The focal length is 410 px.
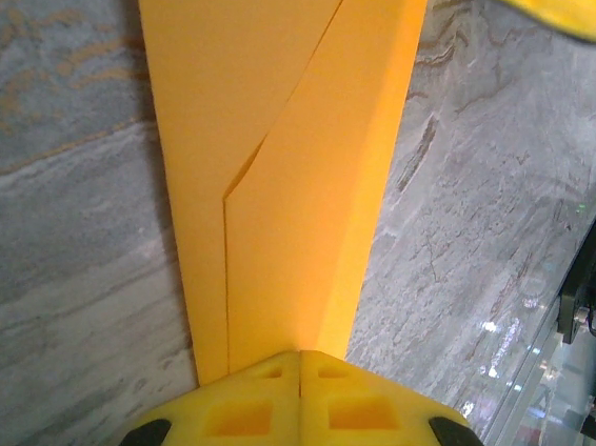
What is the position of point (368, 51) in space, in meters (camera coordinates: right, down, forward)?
(0.013, -0.031, 0.074)

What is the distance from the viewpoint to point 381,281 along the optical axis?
115 millimetres

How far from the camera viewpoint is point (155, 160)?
6.0 cm

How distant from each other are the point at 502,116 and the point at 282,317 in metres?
0.12

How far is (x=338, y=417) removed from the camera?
0.07 meters

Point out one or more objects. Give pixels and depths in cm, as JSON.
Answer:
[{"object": "orange-yellow paper", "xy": [284, 157], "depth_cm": 6.9}]

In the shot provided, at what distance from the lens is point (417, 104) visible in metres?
0.11

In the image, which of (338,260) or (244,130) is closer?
(244,130)

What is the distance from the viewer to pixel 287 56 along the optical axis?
6.3cm

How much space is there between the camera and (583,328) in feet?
1.30

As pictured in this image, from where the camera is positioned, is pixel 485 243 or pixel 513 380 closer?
pixel 485 243

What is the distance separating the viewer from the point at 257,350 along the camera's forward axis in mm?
80

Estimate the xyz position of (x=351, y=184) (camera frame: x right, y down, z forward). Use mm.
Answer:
(11, -8, 83)

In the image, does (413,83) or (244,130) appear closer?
(244,130)

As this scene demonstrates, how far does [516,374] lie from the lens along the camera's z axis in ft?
0.87

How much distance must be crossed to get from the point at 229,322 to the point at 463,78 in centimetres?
9.9

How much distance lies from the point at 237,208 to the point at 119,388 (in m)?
0.03
